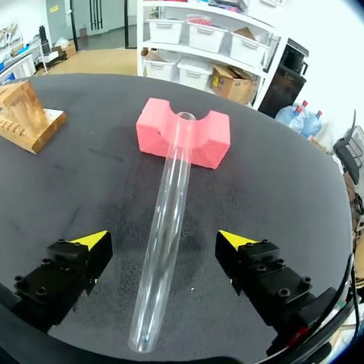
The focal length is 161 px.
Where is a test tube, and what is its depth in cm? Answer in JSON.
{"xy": [171, 174], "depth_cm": 13.5}
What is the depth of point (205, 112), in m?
0.210
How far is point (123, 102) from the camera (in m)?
0.207
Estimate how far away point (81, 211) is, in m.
0.125
